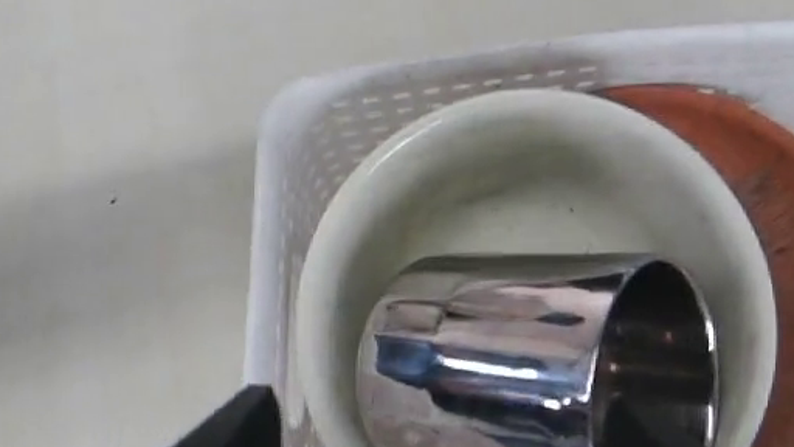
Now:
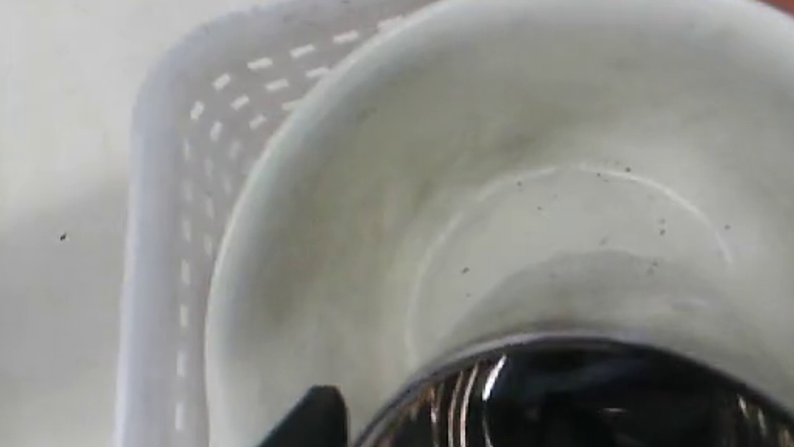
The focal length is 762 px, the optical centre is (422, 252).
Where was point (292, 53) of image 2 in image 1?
[363, 101]
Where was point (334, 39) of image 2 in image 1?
[393, 96]
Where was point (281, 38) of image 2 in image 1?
[362, 91]
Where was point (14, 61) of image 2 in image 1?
[73, 50]
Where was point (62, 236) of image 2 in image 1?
[112, 201]
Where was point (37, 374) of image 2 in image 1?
[87, 308]
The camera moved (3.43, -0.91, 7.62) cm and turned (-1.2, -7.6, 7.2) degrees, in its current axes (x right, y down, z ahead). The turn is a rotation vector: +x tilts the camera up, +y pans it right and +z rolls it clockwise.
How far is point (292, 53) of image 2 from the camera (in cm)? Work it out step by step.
Match in image 1: (363, 101)
Lens distortion: small
With the camera's turn undone = (363, 101) rotated by (1.2, 7.6, -7.2) degrees = (444, 87)
Parallax in x = 444 - 292 = 152 px
Pixels from centre = 444 - 422 = 22 px
Depth = (focal length · move right - pixels from centre · move ahead) / parallax = (762 · 3.43 - 22 · 7.62) / 152 = (2613.66 - 167.64) / 152 = 2446.02 / 152 = 16.1 cm
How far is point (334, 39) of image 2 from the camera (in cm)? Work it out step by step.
Match in image 1: (393, 96)
Lens distortion: small
With the camera's turn undone = (393, 96) rotated by (1.2, 7.6, -7.2) degrees = (474, 78)
Parallax in x = 474 - 334 = 140 px
Pixels from centre = 474 - 422 = 52 px
Depth = (focal length · move right - pixels from centre · move ahead) / parallax = (762 · 3.43 - 52 · 7.62) / 140 = (2613.66 - 396.24) / 140 = 2217.42 / 140 = 15.8 cm
